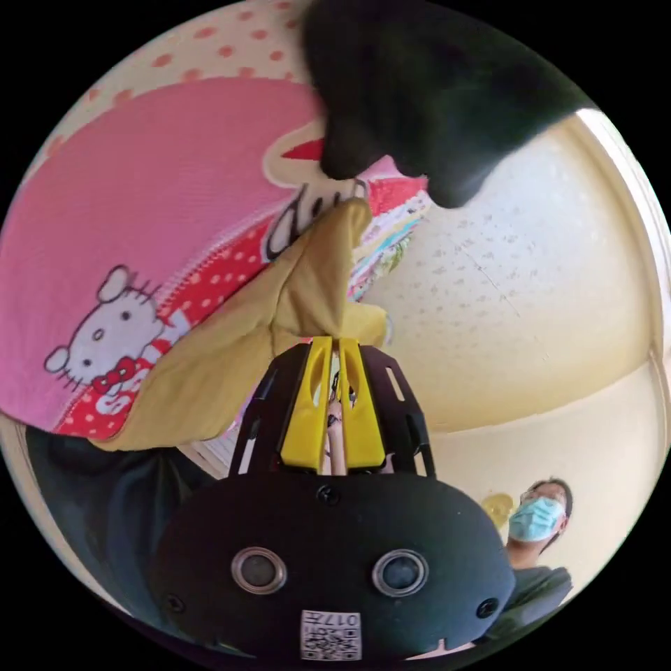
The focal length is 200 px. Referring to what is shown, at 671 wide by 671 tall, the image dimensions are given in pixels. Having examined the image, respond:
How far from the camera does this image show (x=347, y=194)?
25.1 cm
